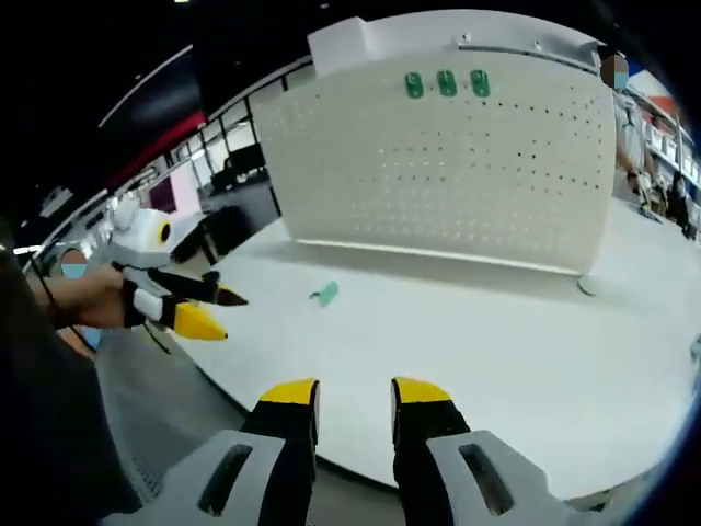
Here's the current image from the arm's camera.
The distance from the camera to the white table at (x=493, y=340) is 0.252 m.
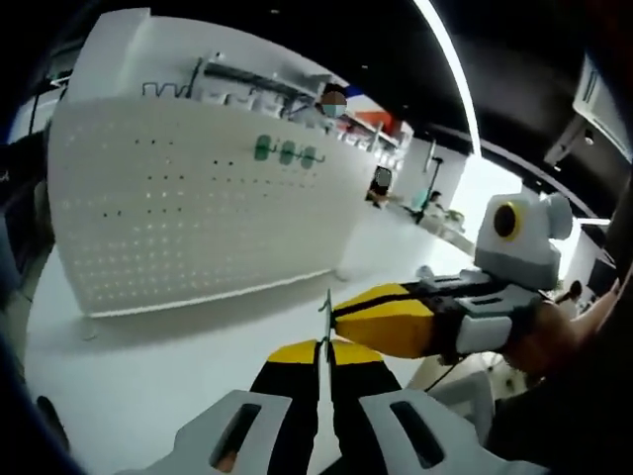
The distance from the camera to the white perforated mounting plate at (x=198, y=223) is 0.303 m.
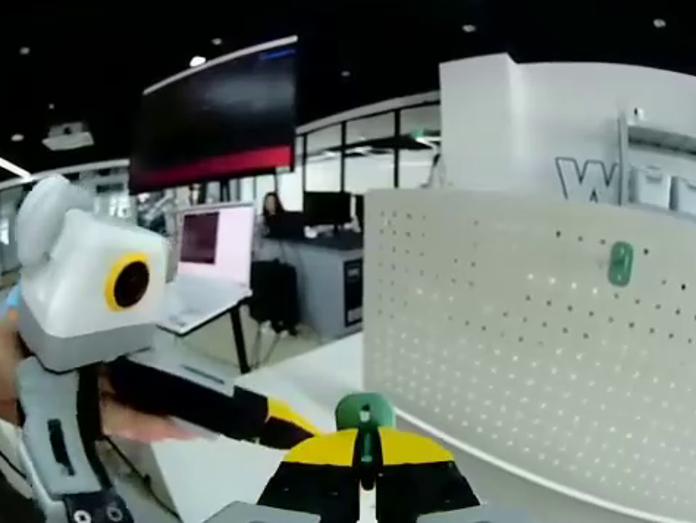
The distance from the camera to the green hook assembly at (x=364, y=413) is 0.118 m.
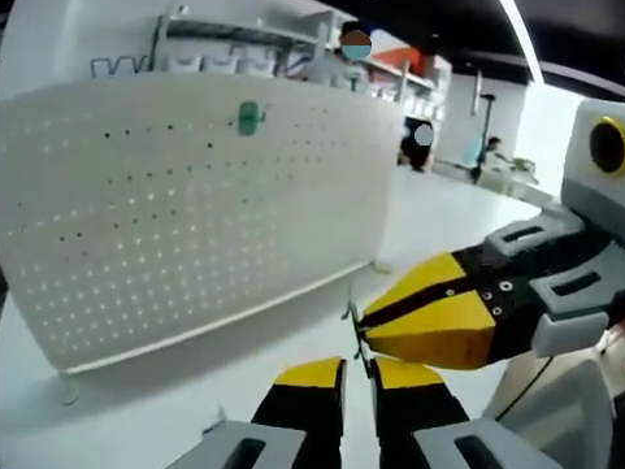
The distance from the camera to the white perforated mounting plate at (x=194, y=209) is 0.330 m.
